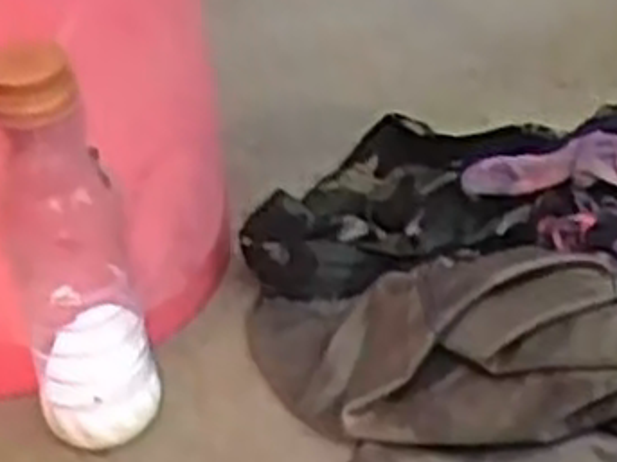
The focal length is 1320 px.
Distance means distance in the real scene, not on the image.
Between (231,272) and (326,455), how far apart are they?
16.4cm

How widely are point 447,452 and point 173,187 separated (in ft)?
0.746

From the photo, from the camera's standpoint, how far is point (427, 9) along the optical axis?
116.4 centimetres

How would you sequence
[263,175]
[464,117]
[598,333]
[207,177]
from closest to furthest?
1. [598,333]
2. [207,177]
3. [263,175]
4. [464,117]

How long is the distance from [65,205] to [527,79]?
50.4cm

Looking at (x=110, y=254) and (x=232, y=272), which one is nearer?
(x=110, y=254)

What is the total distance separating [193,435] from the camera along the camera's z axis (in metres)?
0.778

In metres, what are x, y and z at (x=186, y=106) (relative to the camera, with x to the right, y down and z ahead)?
(-0.071, -0.073, 0.783)

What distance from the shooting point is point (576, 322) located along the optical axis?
73.2 cm

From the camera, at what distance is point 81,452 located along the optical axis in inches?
30.45

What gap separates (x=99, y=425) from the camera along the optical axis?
2.491 feet

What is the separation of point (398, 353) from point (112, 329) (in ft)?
0.529

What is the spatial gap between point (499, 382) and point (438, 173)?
0.233m

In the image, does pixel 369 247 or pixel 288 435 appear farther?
pixel 369 247

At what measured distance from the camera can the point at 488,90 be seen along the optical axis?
1.078 meters

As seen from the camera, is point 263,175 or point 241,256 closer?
point 241,256

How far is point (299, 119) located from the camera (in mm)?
1090

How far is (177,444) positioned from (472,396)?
0.564ft

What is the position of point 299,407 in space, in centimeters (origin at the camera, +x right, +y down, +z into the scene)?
(-0.5, 10.4, 79.3)

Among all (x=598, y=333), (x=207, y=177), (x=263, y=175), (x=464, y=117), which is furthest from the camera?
(x=464, y=117)

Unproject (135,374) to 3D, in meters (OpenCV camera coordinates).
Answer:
(-0.097, 0.081, 0.768)

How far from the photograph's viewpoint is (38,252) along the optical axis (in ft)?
2.322

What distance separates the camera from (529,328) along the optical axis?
74.1 centimetres
